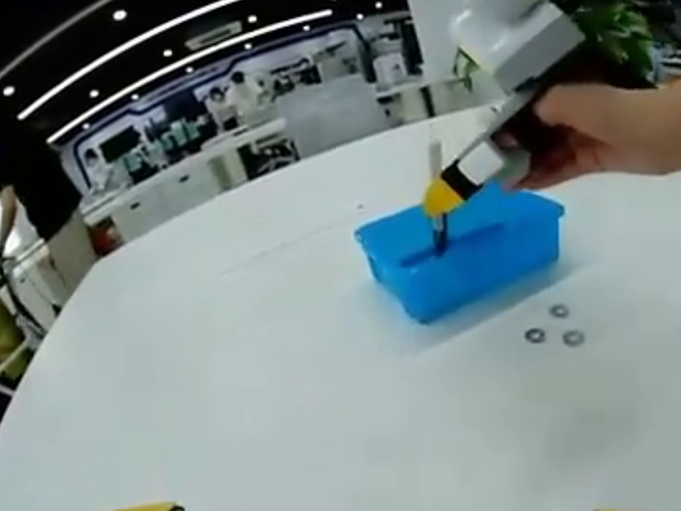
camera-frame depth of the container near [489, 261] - 30.8 centimeters
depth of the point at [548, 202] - 33.0 centimeters
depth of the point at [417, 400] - 24.8 centimeters
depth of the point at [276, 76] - 491.3 centimeters
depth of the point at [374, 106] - 176.0 centimeters
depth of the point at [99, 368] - 44.9 centimeters
